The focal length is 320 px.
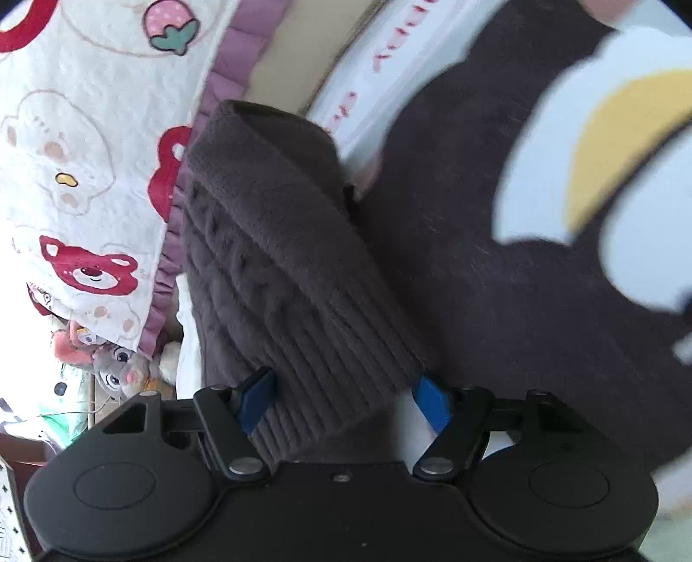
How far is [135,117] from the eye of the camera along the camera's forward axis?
1.002 ft

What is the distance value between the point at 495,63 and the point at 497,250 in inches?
4.29

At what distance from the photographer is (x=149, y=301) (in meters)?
0.674

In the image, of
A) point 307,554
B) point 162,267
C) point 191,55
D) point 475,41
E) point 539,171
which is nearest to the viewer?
point 307,554

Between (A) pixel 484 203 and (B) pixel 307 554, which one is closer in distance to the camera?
(B) pixel 307 554

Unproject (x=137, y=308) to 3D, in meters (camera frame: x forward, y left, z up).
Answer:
(0.679, 0.508, -0.030)

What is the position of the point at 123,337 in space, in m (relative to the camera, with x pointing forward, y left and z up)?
(0.680, 0.563, -0.106)

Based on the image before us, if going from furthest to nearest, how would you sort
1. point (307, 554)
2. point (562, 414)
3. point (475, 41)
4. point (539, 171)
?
point (475, 41)
point (539, 171)
point (562, 414)
point (307, 554)

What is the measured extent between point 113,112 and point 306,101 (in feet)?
0.868

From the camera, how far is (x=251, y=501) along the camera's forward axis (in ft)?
0.148

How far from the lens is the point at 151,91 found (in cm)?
28.4

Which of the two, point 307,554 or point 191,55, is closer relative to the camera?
point 307,554

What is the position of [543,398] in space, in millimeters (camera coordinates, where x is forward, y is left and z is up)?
(74, -59, -29)

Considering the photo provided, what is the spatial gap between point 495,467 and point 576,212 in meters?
0.102

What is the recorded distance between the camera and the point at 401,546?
3.6 cm

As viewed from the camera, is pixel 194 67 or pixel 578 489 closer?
pixel 578 489

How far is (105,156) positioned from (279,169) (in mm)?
397

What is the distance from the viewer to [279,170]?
141mm

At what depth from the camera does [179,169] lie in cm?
39.7

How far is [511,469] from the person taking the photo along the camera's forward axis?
0.049 meters

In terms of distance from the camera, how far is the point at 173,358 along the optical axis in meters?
0.764

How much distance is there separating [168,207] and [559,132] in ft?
1.713

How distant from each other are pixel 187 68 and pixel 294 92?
0.475 feet
